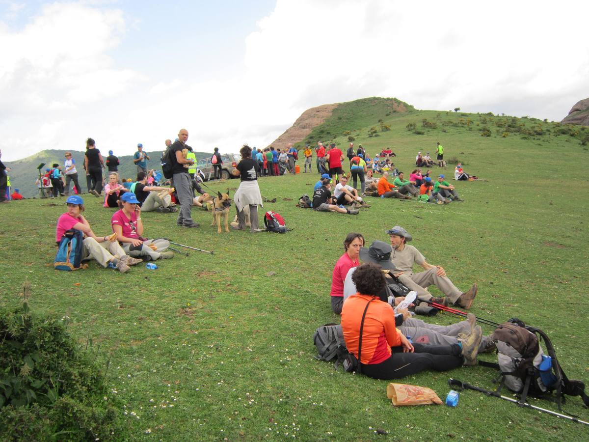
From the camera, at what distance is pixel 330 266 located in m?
7.87

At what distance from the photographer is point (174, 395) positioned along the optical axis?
3385 mm

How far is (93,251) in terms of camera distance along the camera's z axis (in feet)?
21.6

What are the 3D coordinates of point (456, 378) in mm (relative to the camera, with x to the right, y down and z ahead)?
(1708, 1657, 4195)

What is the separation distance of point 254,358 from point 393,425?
1526mm

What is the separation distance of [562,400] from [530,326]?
2.33ft

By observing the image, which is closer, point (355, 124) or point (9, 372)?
point (9, 372)

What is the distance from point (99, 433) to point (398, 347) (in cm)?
307

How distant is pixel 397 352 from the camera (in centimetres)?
427

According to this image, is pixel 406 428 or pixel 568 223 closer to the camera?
pixel 406 428

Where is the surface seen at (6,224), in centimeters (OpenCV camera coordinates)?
(-651, 8, 902)

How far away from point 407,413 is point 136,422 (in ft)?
7.25

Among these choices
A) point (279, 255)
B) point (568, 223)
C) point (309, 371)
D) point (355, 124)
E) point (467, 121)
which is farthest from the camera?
point (355, 124)

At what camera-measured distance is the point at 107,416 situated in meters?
2.54

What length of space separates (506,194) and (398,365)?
17375 mm

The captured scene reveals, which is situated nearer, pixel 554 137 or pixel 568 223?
pixel 568 223

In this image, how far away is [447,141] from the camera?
3772 cm

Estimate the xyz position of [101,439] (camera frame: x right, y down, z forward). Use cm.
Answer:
(-119, 135, 246)

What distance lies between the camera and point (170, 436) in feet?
9.49

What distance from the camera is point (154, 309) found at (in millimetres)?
5113

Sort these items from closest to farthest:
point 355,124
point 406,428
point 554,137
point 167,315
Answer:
point 406,428
point 167,315
point 554,137
point 355,124

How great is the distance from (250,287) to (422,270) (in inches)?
152

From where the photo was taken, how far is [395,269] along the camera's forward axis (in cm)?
634
